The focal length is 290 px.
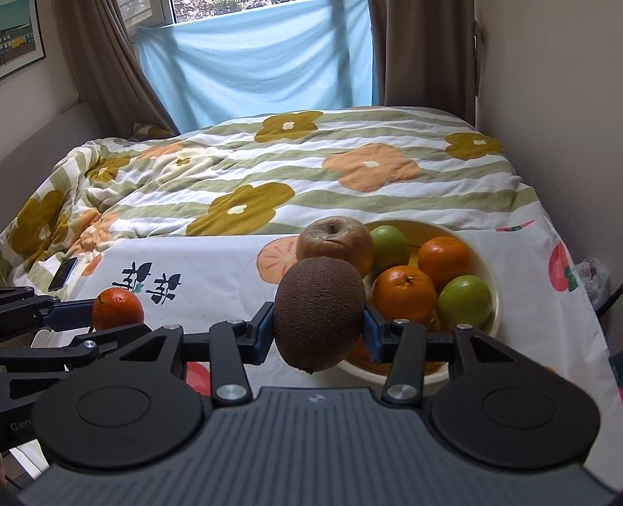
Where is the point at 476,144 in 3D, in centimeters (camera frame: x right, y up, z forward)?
(55.0, 32.3, 84.5)

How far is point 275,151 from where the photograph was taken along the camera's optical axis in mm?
978

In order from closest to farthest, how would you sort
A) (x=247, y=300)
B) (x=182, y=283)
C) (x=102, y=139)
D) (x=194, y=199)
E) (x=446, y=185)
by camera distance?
(x=247, y=300) → (x=182, y=283) → (x=446, y=185) → (x=194, y=199) → (x=102, y=139)

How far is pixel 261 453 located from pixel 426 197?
0.737 meters

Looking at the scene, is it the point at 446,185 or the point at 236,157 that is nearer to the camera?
the point at 446,185

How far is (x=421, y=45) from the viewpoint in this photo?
105.2cm

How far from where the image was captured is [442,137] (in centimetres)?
93.4

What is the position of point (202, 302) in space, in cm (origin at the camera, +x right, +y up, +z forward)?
(-13.2, -7.4, 31.7)

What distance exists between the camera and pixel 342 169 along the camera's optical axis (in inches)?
32.58

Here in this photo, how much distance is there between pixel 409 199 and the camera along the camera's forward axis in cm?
70.3

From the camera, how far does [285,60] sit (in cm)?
129.9

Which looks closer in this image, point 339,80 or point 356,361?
point 356,361

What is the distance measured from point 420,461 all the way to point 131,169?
1302 millimetres

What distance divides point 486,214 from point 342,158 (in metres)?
0.463

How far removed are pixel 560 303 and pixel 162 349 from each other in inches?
14.20

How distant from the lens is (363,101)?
1.441 m

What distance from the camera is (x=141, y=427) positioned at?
0.123 feet

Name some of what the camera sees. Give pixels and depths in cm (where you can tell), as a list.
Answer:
- brown kiwi (319,313): 12.3 cm
- flowered quilt (311,175): 82.2 cm
- white bowl (479,266): 26.8 cm
- wrinkled brown apple (335,243): 23.5 cm
- phone (62,273)
